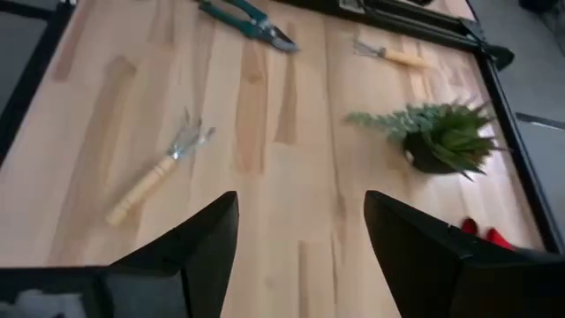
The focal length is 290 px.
How far in front of the tool tip does the wooden-handled hand fork at (191, 138) sit along the tool axis, ignoring sideways offset? Roughly is fine. Say it as you would aloud. Answer: Twenty-five centimetres
Which way is the wooden-handled hand fork at (191, 138) from the fingertips, left or right, and how far? Roughly is fine. Say it as you would aloud. Answer: Left by thirteen centimetres
